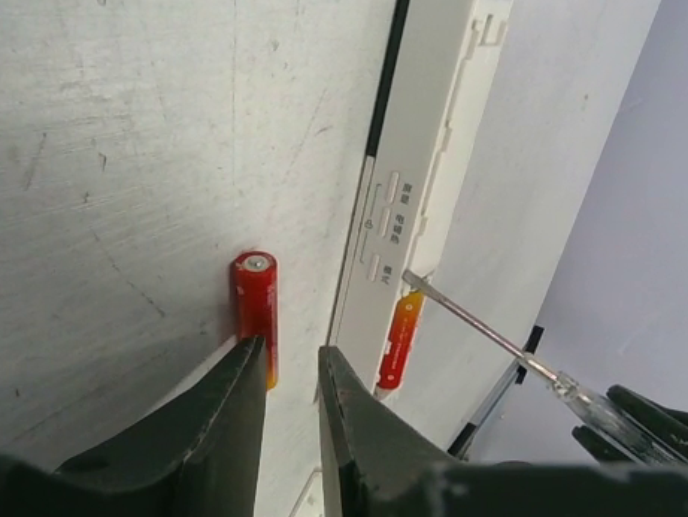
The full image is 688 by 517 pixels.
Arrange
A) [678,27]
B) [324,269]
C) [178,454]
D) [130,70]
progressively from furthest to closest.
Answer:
[678,27] > [324,269] > [130,70] > [178,454]

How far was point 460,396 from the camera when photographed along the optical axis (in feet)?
1.606

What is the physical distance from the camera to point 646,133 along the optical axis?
62.2cm

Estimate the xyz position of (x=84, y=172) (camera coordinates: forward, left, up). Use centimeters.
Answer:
(9.6, 4.3, 1.4)

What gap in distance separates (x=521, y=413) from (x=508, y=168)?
1.910ft

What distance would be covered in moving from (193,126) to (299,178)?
1.72 inches

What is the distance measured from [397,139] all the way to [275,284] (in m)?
0.060

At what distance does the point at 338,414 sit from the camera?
0.095 meters

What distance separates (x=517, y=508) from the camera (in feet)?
0.106

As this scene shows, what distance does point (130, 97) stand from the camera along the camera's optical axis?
99mm

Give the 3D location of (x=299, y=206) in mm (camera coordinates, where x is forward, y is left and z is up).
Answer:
(159, 12, 14)

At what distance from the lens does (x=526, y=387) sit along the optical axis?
80.5 cm

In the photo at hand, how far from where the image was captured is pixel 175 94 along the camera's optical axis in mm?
107

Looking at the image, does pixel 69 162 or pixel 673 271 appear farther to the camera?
pixel 673 271

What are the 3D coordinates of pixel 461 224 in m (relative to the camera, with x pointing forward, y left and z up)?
(0.295, -0.058, 0.016)

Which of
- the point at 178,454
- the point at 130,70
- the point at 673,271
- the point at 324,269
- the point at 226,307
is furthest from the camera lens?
the point at 673,271

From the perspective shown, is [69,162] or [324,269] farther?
[324,269]

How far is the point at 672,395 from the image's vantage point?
0.701 metres

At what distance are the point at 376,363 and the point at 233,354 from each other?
0.085 metres

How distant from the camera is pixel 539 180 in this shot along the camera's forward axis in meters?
0.408

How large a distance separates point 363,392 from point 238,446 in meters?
0.025

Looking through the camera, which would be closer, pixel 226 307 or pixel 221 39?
pixel 221 39

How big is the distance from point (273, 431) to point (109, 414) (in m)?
0.086
